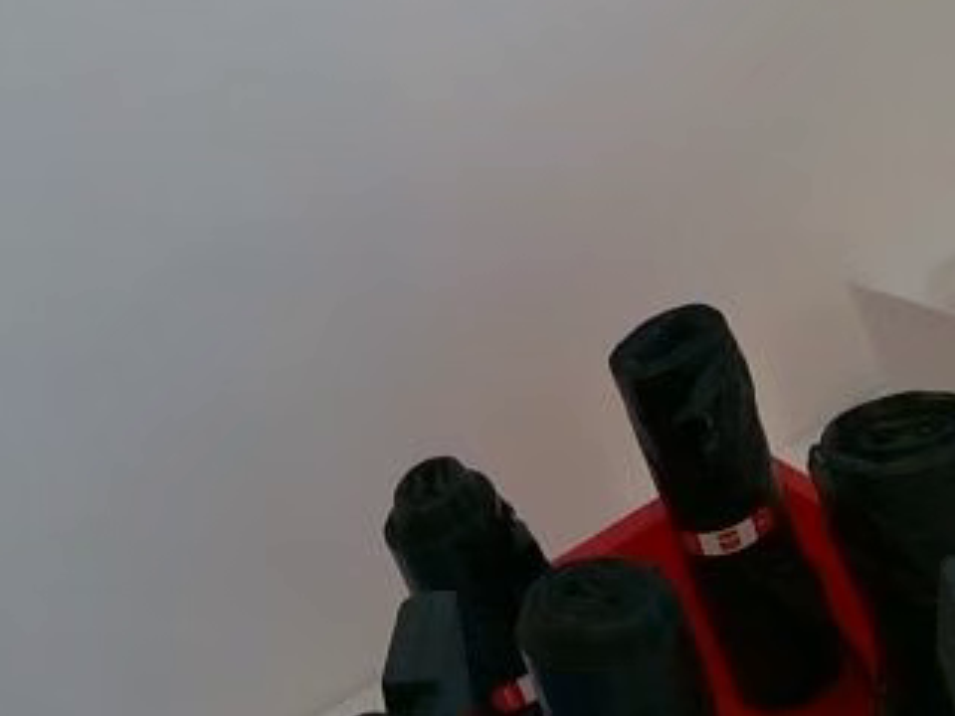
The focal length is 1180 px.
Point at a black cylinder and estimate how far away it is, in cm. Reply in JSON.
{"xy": [684, 380], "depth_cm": 39.4}
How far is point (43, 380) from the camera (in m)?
0.45
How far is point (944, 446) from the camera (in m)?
0.31
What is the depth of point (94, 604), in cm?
47.8
